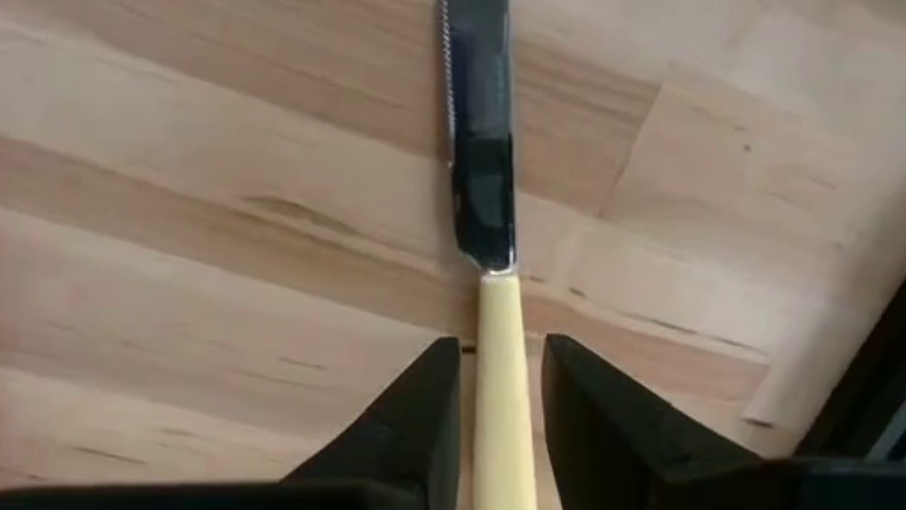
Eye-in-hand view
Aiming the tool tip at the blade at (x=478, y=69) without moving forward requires 3 millimeters left and 50 millimeters up.
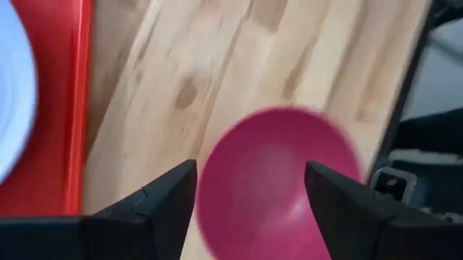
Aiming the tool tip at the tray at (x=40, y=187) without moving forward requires 186 millimeters left and 64 millimeters down.
